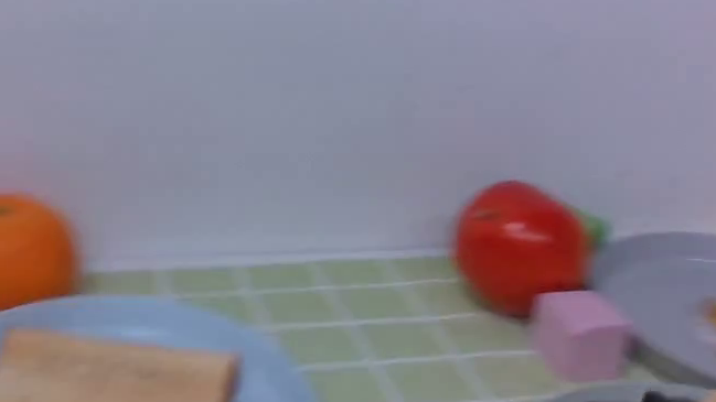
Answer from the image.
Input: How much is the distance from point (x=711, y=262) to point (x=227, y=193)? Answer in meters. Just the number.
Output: 0.312
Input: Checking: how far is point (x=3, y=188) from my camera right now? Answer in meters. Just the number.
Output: 0.553
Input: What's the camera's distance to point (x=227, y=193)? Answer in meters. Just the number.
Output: 0.601
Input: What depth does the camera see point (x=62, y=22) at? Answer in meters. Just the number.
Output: 0.524
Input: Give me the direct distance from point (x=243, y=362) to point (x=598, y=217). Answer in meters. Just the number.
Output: 0.268
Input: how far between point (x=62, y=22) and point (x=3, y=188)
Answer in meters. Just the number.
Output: 0.103
